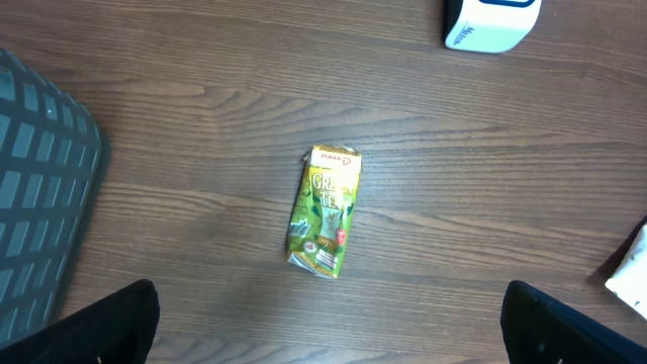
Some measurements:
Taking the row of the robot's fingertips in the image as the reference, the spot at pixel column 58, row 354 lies below it.
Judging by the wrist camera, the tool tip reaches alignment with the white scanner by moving up.
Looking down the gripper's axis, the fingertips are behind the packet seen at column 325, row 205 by 22.4 cm.
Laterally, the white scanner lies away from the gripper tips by 18.4 cm right.
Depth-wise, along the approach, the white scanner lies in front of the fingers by 33.6 cm.
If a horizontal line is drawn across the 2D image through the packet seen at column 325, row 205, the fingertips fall below it.
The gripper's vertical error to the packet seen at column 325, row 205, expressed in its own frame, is 9.8 cm down.
